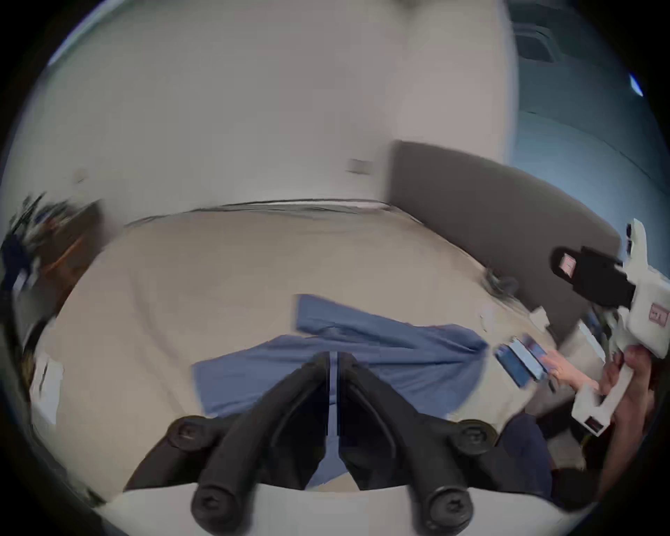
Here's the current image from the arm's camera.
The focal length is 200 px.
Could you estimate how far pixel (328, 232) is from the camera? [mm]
The camera is 914 mm from pixel (328, 232).
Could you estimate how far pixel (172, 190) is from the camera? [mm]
The camera is 932 mm from pixel (172, 190).
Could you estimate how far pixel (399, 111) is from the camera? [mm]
The camera is 1124 mm from pixel (399, 111).
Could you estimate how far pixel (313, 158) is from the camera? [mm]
The camera is 1178 mm from pixel (313, 158).
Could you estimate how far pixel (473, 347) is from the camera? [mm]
The camera is 427 mm from pixel (473, 347).
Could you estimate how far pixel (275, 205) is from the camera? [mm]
The camera is 1204 mm from pixel (275, 205).
